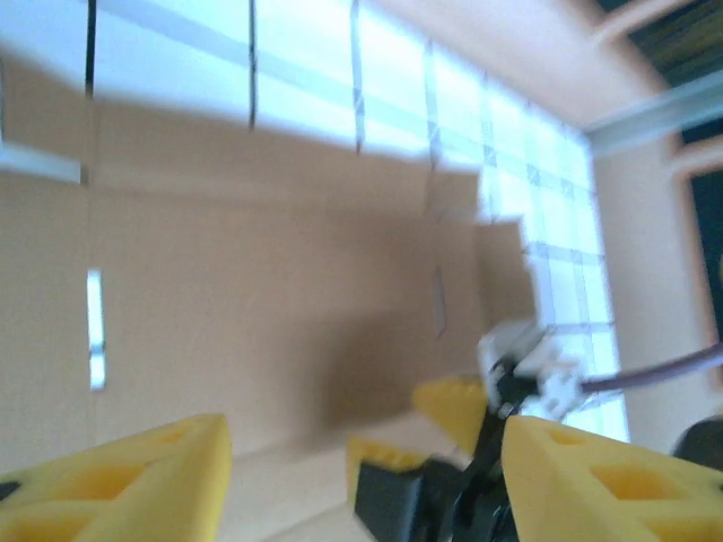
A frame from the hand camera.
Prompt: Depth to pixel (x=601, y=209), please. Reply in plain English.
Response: It's roughly 0.728 m from the lens.

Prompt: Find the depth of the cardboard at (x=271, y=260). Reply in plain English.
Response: 0.300 m or so.

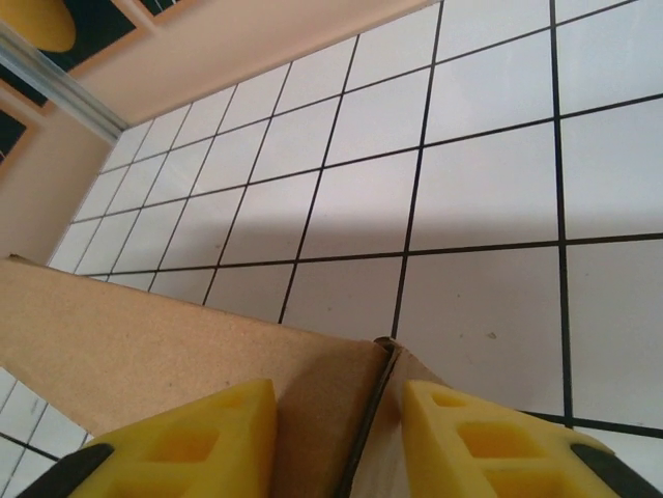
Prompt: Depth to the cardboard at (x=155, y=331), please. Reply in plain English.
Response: It's roughly 0.145 m from the lens.

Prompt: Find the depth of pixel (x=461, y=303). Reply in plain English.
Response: 0.256 m or so.

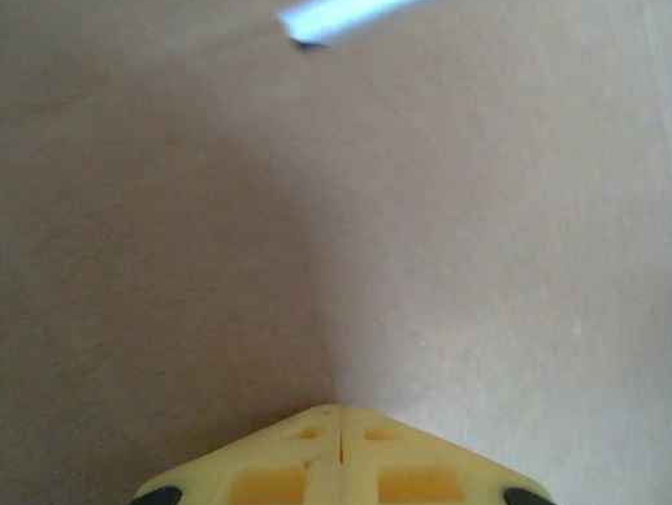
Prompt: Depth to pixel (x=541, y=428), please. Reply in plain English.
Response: It's roughly 0.131 m from the lens.

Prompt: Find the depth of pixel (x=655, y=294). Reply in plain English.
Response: 0.148 m or so.

